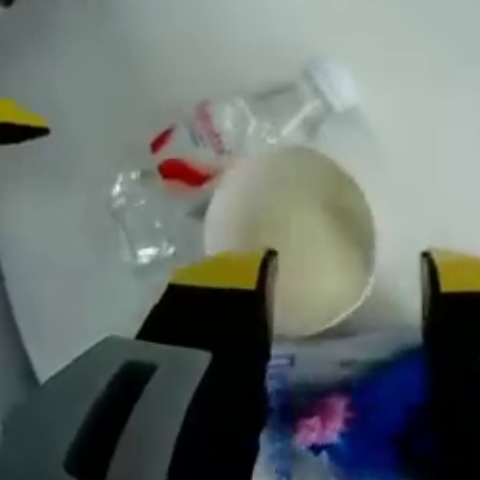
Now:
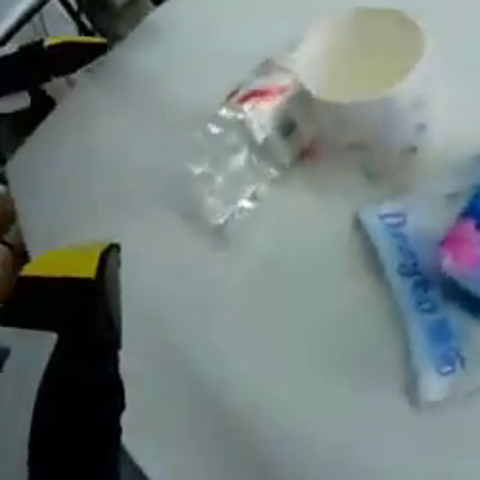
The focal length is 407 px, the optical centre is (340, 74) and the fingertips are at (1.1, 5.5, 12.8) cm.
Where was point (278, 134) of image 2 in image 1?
[195, 218]
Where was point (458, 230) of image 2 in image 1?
[331, 400]
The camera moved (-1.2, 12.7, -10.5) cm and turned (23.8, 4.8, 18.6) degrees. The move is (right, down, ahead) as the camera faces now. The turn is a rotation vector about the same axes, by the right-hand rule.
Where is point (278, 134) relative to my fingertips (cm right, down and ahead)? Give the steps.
Same point in image 1: (195, 218)
Lens distortion: large, but it has little effect on this depth
With the camera's turn undone = (195, 218) rotated by (-23.8, -4.8, -18.6) degrees = (208, 534)
Shift in y = 534 - 134 = 400 px
Pixels from centre = 534 - 74 = 460 px
Depth = (focal length * move down - pixels from centre * move ahead) / shift = (407 * 12.7 - 460 * (-10.5)) / 400 = (5168.9 - (-4830)) / 400 = 9998.9 / 400 = 25.0 cm
Right of the camera = (x - centre x) * depth / focal length = (278 - 340) * 25.0 / 407 = -3.8 cm
Down from the camera = (y - centre y) * depth / focal length = (134 - 74) * 25.0 / 407 = 3.7 cm
From the fingertips = (right, down, depth) - fingertips = (-3.8, 3.7, 25.0) - (1.1, 5.5, 12.8) = (-4.9, -1.8, 12.2) cm
Would closing now pinch that exact spot? no
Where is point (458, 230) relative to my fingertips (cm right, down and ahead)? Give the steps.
Same point in image 1: (331, 400)
Lens distortion: too large to triangulate
Estimated depth ~ 18.0 cm
Right of the camera ~ 5.7 cm
Down from the camera ~ 7.5 cm
From the fingertips = (right, down, depth) - fingertips = (5.7, 7.5, 18.0) - (1.1, 5.5, 12.8) = (4.6, 2.0, 5.2) cm
Would closing now pinch that exact spot? no
